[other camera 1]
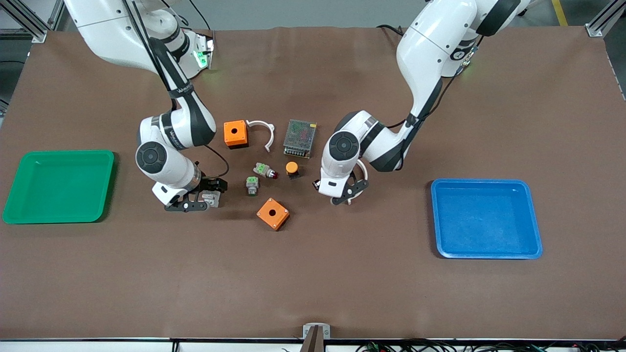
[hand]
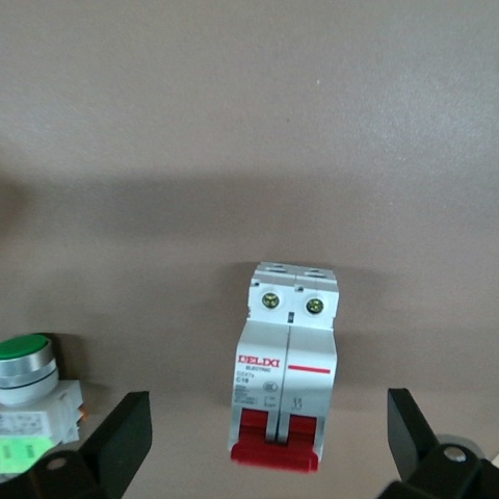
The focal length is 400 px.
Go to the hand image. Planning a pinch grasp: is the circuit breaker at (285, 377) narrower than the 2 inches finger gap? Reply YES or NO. YES
